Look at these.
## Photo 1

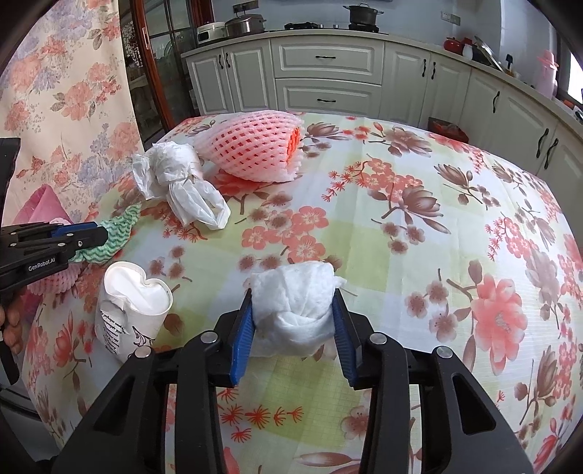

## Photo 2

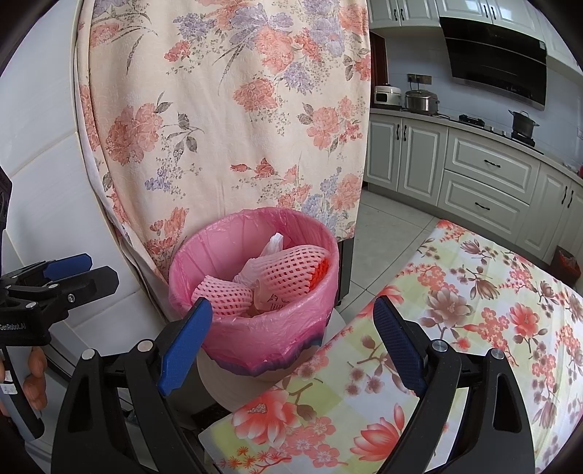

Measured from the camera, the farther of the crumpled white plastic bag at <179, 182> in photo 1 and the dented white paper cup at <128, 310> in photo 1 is the crumpled white plastic bag.
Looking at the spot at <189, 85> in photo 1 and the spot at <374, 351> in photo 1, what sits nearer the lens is the spot at <374, 351> in photo 1.
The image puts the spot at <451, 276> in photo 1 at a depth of fifteen centimetres.
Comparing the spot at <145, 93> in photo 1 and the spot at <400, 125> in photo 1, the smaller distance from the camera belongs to the spot at <400, 125> in photo 1.
